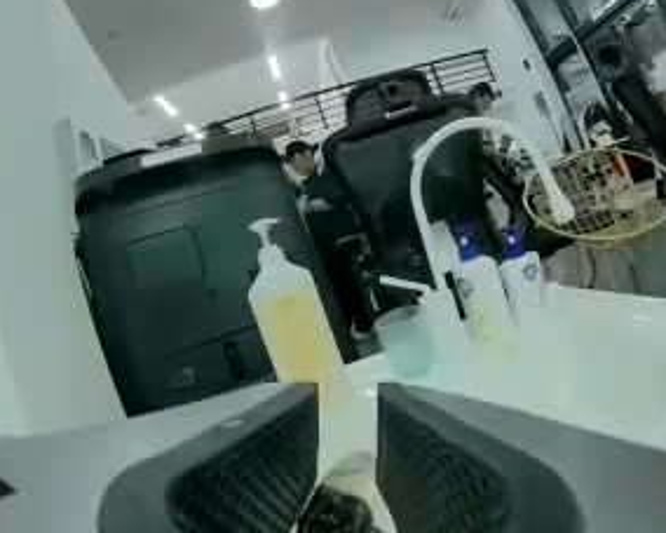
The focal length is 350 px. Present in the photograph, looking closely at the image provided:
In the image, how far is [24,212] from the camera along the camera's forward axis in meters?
0.515

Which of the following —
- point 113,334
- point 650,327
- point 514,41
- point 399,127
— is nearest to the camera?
point 650,327

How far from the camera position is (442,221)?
1.042 m

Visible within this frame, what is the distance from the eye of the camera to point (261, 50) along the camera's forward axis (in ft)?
17.766

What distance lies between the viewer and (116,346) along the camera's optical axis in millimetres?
707

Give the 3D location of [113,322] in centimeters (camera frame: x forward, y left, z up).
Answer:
(70.7, 46.9, -13.1)

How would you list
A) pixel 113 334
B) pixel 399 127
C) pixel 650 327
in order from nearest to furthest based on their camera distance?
1. pixel 650 327
2. pixel 113 334
3. pixel 399 127

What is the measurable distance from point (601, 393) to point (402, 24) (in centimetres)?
677.0

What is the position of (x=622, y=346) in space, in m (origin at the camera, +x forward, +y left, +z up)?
(0.396, -0.384, -0.120)

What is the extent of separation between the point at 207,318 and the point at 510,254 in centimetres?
60.4

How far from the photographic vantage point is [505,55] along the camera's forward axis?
201.22 inches

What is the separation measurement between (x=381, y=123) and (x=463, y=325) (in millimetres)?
679

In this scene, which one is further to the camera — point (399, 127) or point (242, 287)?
point (399, 127)

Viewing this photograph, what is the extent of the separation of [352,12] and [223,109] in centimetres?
286.1

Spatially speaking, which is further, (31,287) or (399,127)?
(399,127)

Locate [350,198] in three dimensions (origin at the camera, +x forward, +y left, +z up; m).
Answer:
(1.086, -0.054, 0.211)

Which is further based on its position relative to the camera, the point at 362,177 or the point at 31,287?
the point at 362,177

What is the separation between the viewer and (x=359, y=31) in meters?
5.431

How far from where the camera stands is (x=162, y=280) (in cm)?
72.4

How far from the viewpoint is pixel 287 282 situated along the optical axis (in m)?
0.504

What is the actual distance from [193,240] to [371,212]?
56.6cm

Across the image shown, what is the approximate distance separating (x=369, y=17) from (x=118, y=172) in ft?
21.062

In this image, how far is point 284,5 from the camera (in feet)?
15.404
